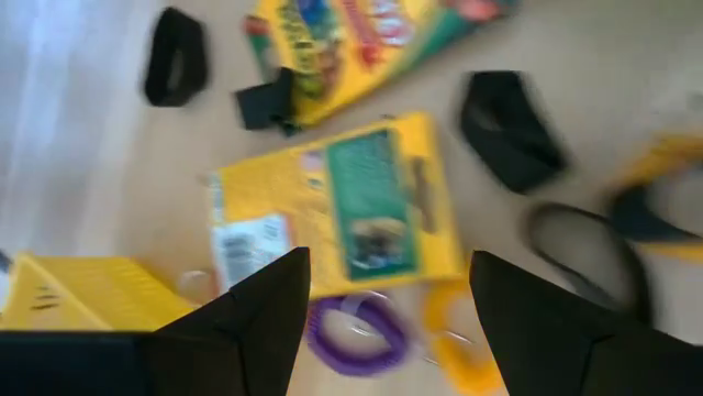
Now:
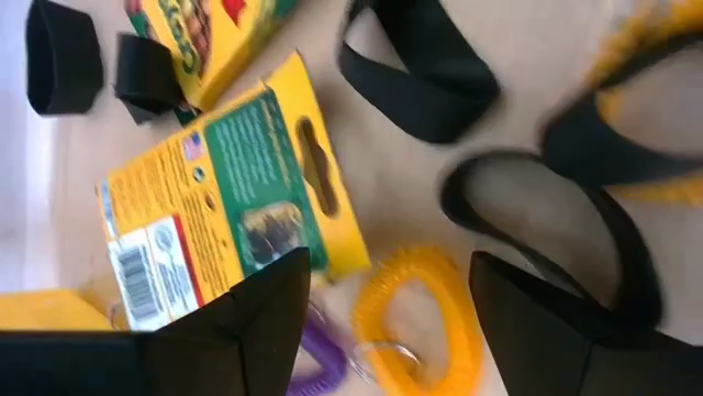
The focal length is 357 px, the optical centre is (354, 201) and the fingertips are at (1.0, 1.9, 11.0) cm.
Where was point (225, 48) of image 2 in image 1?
[354, 87]
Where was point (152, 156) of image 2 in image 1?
[270, 162]
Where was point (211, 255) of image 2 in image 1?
[317, 250]
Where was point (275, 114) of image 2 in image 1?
[393, 149]
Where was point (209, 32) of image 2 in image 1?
[339, 71]
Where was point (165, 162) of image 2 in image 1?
[282, 168]
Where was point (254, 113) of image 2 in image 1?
[374, 145]
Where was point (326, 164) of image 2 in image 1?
[433, 195]
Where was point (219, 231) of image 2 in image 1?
[327, 232]
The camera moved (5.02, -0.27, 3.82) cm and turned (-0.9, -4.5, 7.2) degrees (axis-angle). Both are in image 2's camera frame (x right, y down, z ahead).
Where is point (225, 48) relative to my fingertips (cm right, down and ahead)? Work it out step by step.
Same point in image 1: (354, 87)
Lens distortion: small
Corrected for the turn = (354, 87) rotated by (0.9, 4.5, -7.2) degrees = (367, 80)
Parallax in x = 367 - 225 = 142 px
Pixels from centre = 367 - 354 = 13 px
Depth = (focal length · move right - pixels from centre · move ahead) / parallax = (357 · 5.02 - 13 · 3.82) / 142 = (1792.14 - 49.66) / 142 = 1742.48 / 142 = 12.3 cm
Right of the camera = (x - centre x) · depth / focal length = (225 - 354) · 12.3 / 357 = -4.4 cm
Down from the camera = (y - centre y) · depth / focal length = (48 - 201) · 12.3 / 357 = -5.3 cm
Offset = (right, down, depth) - fingertips = (-4.4, -5.3, 12.3) - (1.0, 1.9, 11.0) = (-5.4, -7.2, 1.3) cm
Between the fingers? no
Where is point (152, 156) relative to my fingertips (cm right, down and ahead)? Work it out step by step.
Same point in image 1: (270, 162)
Lens distortion: small
Corrected for the turn = (270, 162) rotated by (0.9, 4.5, -7.2) degrees = (294, 166)
Parallax in x = 294 - 152 = 142 px
Pixels from centre = 294 - 354 = -60 px
Depth = (focal length · move right - pixels from centre · move ahead) / parallax = (357 · 5.02 - (-60) · 3.82) / 142 = (1792.14 - (-229.2)) / 142 = 2021.34 / 142 = 14.2 cm
Right of the camera ≈ -8.2 cm
Down from the camera ≈ -1.8 cm
Offset = (right, down, depth) - fingertips = (-8.2, -1.8, 14.2) - (1.0, 1.9, 11.0) = (-9.2, -3.7, 3.2) cm
Between the fingers? no
